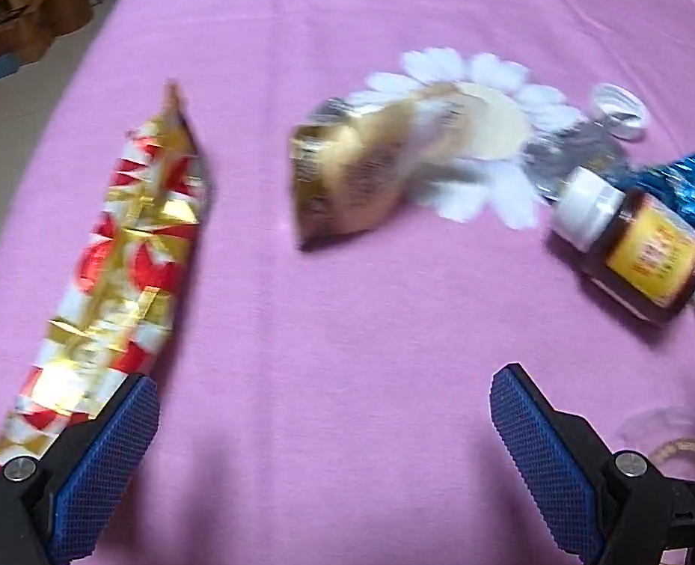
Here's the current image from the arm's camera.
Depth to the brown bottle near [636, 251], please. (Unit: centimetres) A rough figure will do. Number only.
15

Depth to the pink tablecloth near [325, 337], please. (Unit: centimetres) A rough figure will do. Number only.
17

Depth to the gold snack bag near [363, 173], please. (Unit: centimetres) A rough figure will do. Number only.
16

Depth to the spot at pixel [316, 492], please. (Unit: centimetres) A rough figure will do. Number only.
14

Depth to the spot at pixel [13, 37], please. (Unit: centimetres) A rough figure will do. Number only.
139

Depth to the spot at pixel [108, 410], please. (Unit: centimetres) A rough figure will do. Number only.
9

